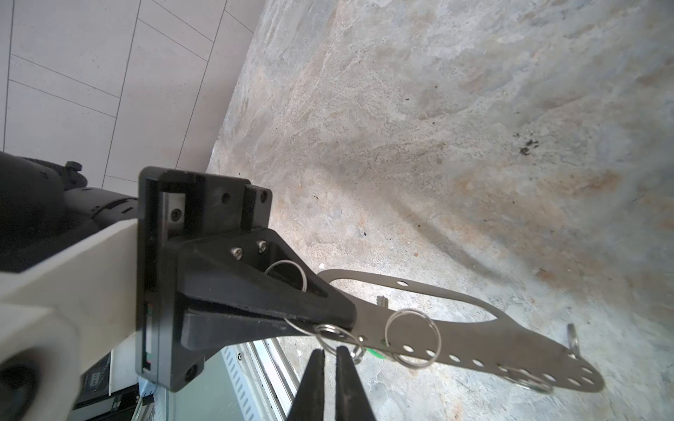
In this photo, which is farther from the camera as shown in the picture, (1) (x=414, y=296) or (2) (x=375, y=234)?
(2) (x=375, y=234)

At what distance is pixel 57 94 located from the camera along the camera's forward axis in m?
0.42

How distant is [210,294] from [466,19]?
28.7 centimetres

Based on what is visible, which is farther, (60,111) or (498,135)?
(60,111)

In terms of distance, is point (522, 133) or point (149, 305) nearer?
point (149, 305)

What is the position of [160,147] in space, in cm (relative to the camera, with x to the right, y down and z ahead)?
(-37.8, -17.1, 54.5)

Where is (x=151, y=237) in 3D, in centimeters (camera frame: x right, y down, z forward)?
(-7.9, 0.4, 10.8)

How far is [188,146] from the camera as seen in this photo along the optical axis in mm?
572

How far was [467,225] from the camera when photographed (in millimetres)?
194

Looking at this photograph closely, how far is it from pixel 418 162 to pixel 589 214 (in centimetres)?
12.0

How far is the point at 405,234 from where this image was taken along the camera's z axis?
22.8cm

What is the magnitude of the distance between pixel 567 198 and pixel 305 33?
0.38 meters

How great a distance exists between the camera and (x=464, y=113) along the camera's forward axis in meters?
0.20

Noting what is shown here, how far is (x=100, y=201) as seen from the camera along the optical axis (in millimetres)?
140

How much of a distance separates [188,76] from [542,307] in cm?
65.5

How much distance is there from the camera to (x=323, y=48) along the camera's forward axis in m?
0.33

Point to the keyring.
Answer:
[438, 336]

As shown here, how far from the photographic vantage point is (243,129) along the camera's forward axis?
0.46m
